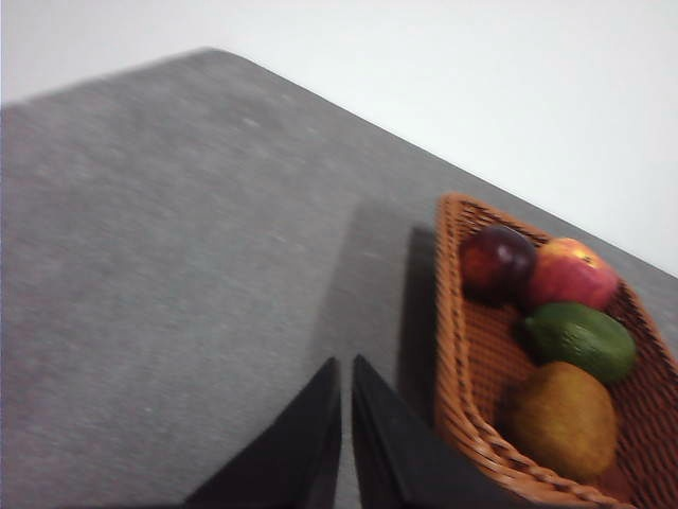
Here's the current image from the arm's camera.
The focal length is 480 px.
> Distance of the red fruit at (571,271) from the lens, in millimeters? Number only.
382
> is the green fruit at (582,337) nearer to camera compared to the yellow-orange fruit at (561,419)
No.
> How far off is the dark purple fruit at (497,262) from whoever took this picture, in millimeters? Number only.
372
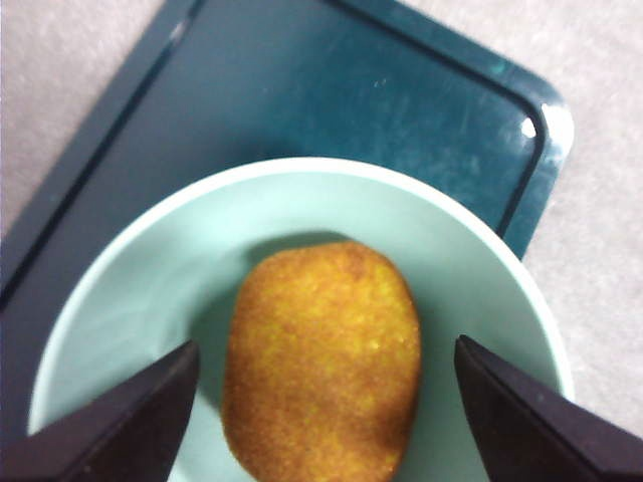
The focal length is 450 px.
> Distance of the spot at pixel (528,335) from the lens, in millimeters? Number only.
111
> is the mint-green bowl at (150,292) nearer to camera compared to the spot at pixel (55,246)
Yes.
> How far off is the spot at pixel (444,60) from whoever took this picture, in millimeters? Number only.
183
